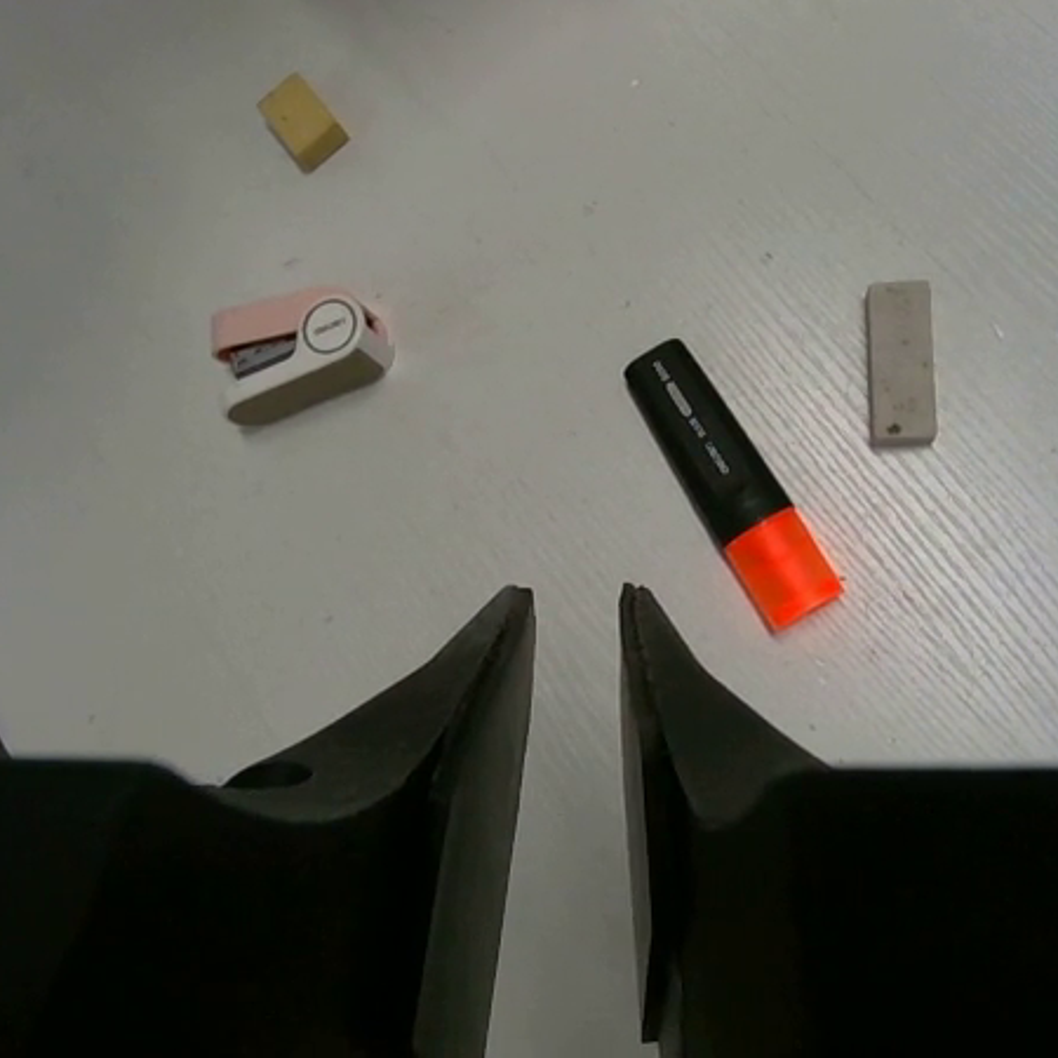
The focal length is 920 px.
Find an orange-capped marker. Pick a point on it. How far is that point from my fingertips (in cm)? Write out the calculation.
Where the fingertips would meet: at (575, 610), depth ≈ 14.9 cm
Orange-capped marker: at (746, 511), depth ≈ 29.9 cm
Forward = object depth - fingertip depth = 29.9 - 14.9 = 15.0 cm
Right of the fingertips ≈ 4.9 cm
Down from the fingertips ≈ -1.5 cm
Straight-line distance = √(forward² + right² + down²) = √(15.0² + 4.9² + (-1.5)²) = 15.9 cm
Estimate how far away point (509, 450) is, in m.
0.34
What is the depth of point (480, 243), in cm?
35.3
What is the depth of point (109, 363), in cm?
37.6
